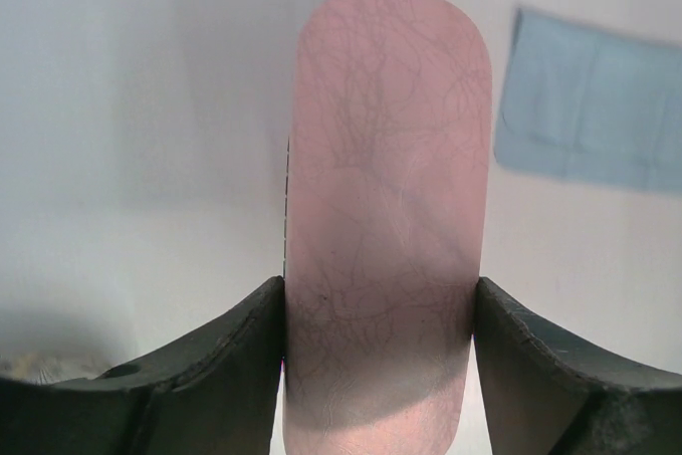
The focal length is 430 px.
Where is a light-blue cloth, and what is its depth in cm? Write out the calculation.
Position in the image: (622, 106)
Opposite edges: (604, 184), (637, 40)
Apparent span = √((637 - 604)² + (184 - 40)²) = 148 px
Actual span ≈ 7.6 cm
Distance = focal length × actual span / apparent span = 430 × 7.6 / 148 = 22.1 cm
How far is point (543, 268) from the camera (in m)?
0.234
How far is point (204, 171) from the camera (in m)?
0.199
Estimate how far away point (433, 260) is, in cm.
11.8
